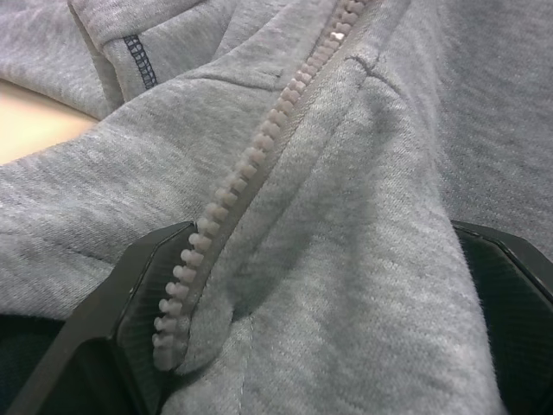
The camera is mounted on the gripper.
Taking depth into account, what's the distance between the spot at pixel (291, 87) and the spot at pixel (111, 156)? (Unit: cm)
around 5.6 centimetres

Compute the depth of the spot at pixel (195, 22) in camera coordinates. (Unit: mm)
around 131 millimetres

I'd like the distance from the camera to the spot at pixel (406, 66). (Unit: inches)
around 3.6 inches

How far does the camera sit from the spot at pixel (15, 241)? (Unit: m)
around 0.078 metres

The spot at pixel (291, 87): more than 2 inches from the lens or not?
yes

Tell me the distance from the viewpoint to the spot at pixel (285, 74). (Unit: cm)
around 9.8 centimetres

